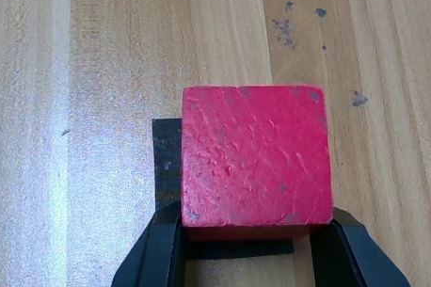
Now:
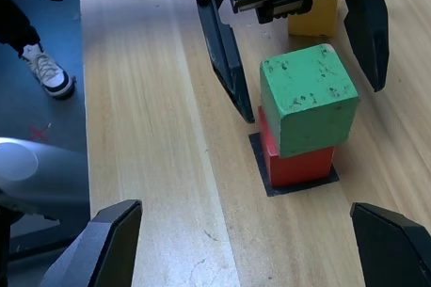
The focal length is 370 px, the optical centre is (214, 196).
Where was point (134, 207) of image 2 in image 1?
on the gripper
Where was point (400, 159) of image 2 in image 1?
[403, 233]
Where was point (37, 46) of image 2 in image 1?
out of view
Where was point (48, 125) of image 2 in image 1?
out of view
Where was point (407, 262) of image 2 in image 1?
on the gripper
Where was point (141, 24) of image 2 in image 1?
out of view
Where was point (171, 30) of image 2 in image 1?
out of view
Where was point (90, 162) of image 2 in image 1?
out of view
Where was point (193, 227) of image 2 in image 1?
out of view
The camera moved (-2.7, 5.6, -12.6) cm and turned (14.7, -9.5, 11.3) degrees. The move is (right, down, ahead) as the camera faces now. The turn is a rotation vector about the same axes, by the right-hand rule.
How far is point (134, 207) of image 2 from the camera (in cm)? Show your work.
Same point in image 1: it moves with the camera, so can't triangulate
Estimated depth ≈ 12.1 cm
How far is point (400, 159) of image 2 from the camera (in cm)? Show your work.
Same point in image 1: (403, 233)
Lens distortion: small
Corrected for the turn = (403, 233) rotated by (-14.7, 9.5, -11.3) degrees = (516, 291)
Parallax in y = 291 - 159 = 132 px
Pixels from centre = 291 - 196 = 95 px
Depth = (focal length · move down - pixels from centre · move ahead) / parallax = (370 · 5.6 - 95 · (-12.6)) / 132 = (2072 - (-1197)) / 132 = 3269 / 132 = 24.8 cm
